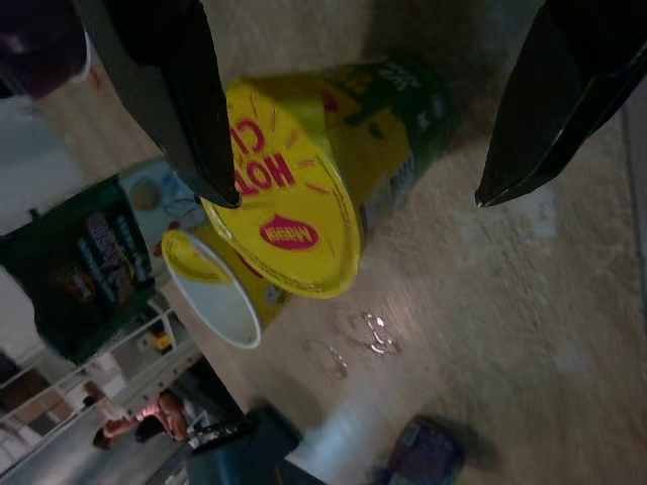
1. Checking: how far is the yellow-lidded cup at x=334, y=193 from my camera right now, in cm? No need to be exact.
12 centimetres
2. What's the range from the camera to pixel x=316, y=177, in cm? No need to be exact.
12 centimetres
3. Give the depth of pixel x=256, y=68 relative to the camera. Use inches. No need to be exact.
10 inches
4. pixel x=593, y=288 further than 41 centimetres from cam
no
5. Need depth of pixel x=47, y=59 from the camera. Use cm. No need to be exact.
32 centimetres
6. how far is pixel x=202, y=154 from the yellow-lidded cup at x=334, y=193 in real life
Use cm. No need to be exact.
5 centimetres
